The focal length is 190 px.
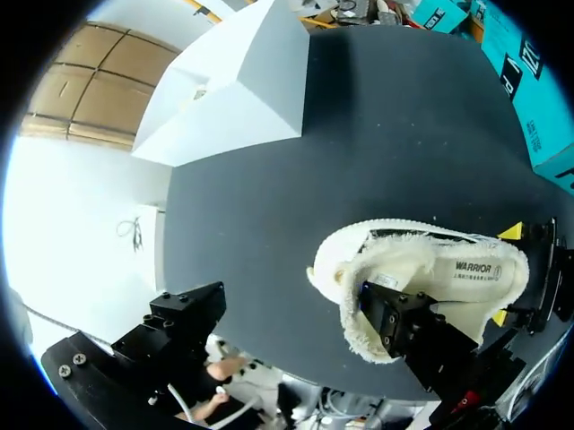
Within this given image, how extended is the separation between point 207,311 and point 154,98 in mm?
538

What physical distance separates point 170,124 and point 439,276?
377 mm

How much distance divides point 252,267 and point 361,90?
0.320m

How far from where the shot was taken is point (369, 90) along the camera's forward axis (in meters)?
0.213

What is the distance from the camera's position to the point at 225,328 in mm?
311

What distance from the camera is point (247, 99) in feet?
0.550

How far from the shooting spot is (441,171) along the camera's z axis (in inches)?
6.68

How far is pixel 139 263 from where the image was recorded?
0.890 m

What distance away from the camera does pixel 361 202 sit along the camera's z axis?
0.216 meters

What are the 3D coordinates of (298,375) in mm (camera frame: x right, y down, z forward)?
(10, 259, 236)

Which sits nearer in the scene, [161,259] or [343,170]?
[343,170]

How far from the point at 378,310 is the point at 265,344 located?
26.5 cm

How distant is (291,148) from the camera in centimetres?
26.6

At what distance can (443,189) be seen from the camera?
0.553ft

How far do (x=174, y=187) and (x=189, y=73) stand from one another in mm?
356

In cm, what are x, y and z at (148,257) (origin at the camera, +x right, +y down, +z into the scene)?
(-78.9, 20.7, 80.6)

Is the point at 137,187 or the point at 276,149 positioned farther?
the point at 137,187

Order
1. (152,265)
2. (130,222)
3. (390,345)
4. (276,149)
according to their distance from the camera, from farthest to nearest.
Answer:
(130,222)
(152,265)
(276,149)
(390,345)

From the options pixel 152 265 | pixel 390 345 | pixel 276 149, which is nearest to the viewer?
pixel 390 345

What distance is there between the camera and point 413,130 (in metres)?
0.187

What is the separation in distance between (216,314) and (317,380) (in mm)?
255

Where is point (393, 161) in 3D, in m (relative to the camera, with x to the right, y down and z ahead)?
(0.123, -0.071, 0.200)

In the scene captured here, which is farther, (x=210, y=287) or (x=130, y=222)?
(x=130, y=222)
